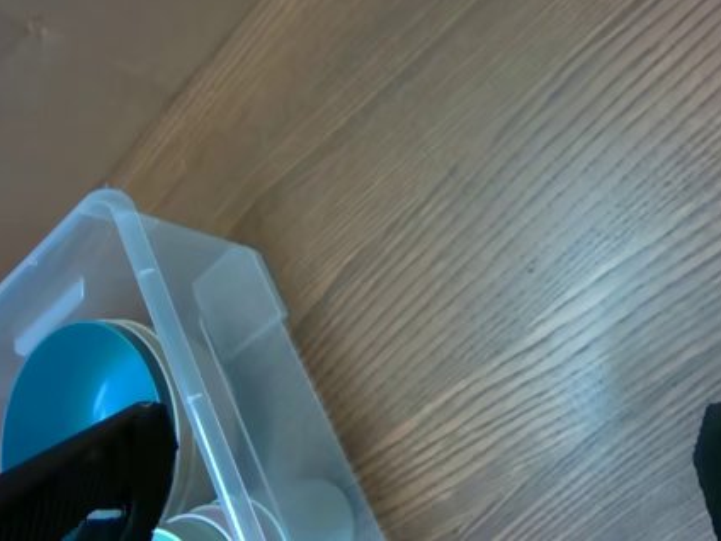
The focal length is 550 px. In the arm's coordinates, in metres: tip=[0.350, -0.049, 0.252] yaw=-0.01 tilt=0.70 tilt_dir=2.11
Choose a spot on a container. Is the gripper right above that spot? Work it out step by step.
Container: pixel (94, 262)
Going straight down, the gripper lands at: (602, 351)
Error right in the picture ≈ -0.337 m
Error up in the picture ≈ 0.057 m
Picture right, in the arm's axes = (cos(yaw), sin(yaw)) = (cos(-0.01), sin(-0.01)) = (1.000, -0.010)
Picture up, in the arm's axes = (-sin(yaw), cos(yaw)) = (0.010, 1.000)
Move = error right × picture right + error up × picture up = -0.337 × (1.000, -0.010) + 0.057 × (0.010, 1.000) = (-0.336, 0.060) m
Target = tip + move = (0.350, -0.049) + (-0.336, 0.060) = (0.014, 0.011) m
Distance to move = √((-0.336)² + 0.060²) = 0.341 m
Lined up (within 0.02 m)? 0.341 ≥ 0.02, so no
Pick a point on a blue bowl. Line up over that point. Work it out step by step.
Blue bowl: pixel (85, 376)
Going straight down, the gripper lands at: (602, 351)
Error right in the picture ≈ -0.386 m
Error up in the picture ≈ -0.029 m
Picture right, in the arm's axes = (cos(yaw), sin(yaw)) = (cos(-0.01), sin(-0.01)) = (1.000, -0.010)
Picture up, in the arm's axes = (-sin(yaw), cos(yaw)) = (0.010, 1.000)
Move = error right × picture right + error up × picture up = -0.386 × (1.000, -0.010) + (-0.029) × (0.010, 1.000) = (-0.386, -0.025) m
Target = tip + move = (0.350, -0.049) + (-0.386, -0.025) = (-0.036, -0.074) m
Distance to move = √((-0.386)² + (-0.025)²) = 0.387 m
Lined up before the move (within 0.02 m)? 0.387 ≥ 0.02, so no
